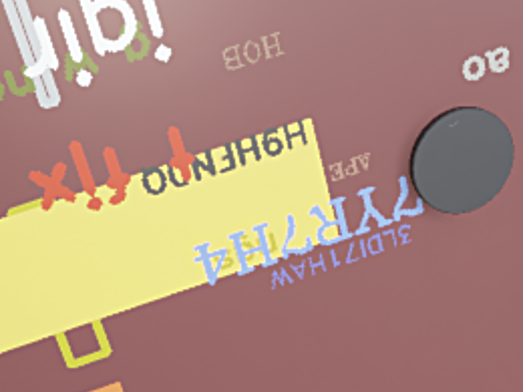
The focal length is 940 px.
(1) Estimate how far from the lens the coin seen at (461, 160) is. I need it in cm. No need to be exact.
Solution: 17 cm
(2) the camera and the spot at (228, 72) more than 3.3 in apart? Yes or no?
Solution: yes
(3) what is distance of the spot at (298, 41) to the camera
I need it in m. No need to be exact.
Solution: 0.16 m
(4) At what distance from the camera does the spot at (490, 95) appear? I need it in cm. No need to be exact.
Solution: 17 cm
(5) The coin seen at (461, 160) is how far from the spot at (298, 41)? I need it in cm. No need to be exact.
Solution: 4 cm
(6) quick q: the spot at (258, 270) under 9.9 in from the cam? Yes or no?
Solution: yes
